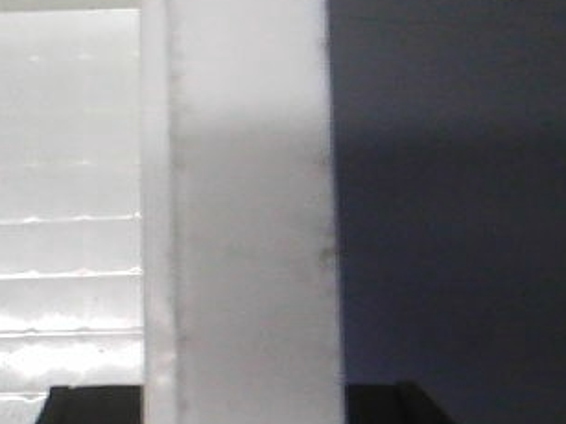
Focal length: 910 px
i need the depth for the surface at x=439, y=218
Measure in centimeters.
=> Depth: 109.2 cm.
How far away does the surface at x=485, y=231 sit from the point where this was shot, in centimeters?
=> The surface at x=485, y=231 sits about 110.9 cm away.
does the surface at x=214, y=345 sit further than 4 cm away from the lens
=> Yes.
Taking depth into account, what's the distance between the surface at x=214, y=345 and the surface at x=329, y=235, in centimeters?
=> Looks like 1.3 cm.
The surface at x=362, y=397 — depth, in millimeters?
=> Approximately 105 mm.
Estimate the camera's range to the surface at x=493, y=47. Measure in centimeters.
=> It's about 114.0 cm away.
